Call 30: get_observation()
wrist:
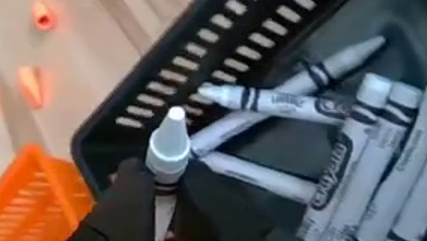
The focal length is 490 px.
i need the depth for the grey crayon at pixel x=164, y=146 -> ~10.1 cm
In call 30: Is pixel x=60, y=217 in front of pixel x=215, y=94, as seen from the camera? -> no
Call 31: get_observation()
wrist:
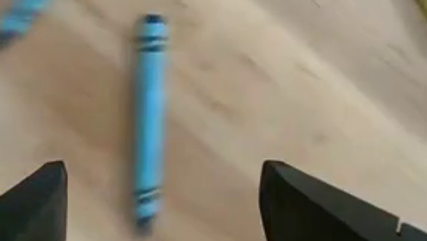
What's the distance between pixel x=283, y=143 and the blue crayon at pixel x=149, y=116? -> ~5.9 cm
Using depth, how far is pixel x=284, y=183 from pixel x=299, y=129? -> ~12.5 cm
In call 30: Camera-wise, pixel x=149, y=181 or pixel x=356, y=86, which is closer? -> pixel x=149, y=181
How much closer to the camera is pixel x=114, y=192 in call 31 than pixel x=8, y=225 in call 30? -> 3.1 cm
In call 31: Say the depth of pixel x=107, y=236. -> ~20.6 cm
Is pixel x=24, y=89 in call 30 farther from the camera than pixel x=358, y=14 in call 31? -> yes
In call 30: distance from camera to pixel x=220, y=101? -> ~19.0 cm
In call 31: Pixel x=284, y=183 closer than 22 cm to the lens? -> yes
